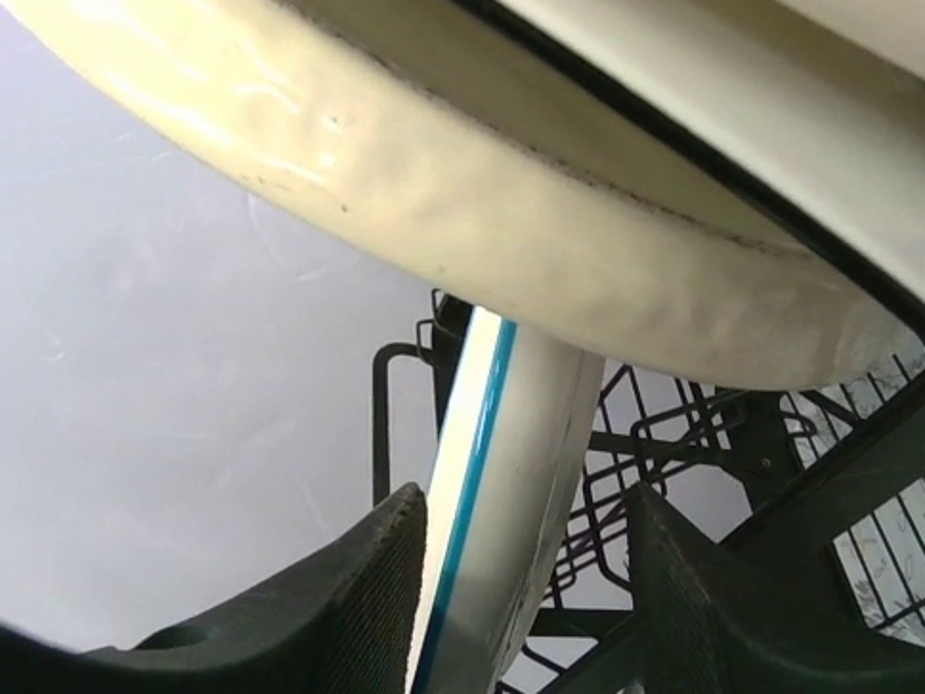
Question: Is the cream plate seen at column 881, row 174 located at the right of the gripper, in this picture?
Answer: Yes.

